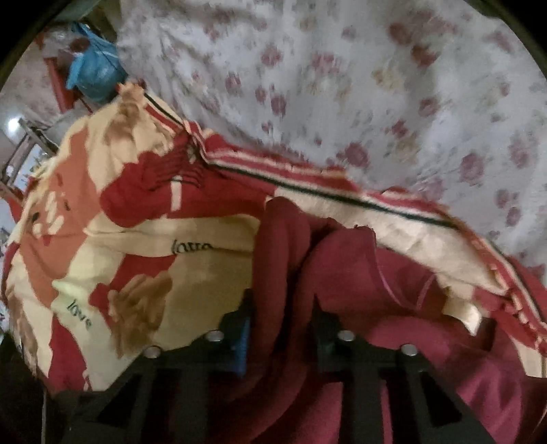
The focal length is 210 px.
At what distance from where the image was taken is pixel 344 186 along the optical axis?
181 millimetres

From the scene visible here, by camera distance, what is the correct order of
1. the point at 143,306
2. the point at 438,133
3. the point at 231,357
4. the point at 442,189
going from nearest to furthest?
1. the point at 231,357
2. the point at 438,133
3. the point at 442,189
4. the point at 143,306

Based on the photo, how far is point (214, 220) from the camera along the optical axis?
0.682 feet

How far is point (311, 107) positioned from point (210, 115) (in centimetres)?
14.0

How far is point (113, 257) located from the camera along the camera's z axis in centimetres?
21.8

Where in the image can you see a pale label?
[474, 314]

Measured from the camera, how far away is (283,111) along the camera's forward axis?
0.185m

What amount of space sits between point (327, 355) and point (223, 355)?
0.129 ft

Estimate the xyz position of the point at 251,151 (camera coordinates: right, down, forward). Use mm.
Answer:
(-28, -107, 231)

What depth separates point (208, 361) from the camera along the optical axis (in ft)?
0.215

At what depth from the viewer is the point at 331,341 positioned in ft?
0.248

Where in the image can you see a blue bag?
[90, 73]

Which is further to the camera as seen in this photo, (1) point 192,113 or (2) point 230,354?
(1) point 192,113

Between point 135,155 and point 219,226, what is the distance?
0.583ft

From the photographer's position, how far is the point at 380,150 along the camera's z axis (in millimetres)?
155

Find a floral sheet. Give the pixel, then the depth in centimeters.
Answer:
(375, 84), 12.5 centimeters

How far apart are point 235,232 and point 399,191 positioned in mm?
158

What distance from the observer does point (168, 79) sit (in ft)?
0.753

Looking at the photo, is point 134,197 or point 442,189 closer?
point 442,189

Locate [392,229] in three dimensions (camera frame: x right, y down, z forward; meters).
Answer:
(0.101, -0.011, 0.162)
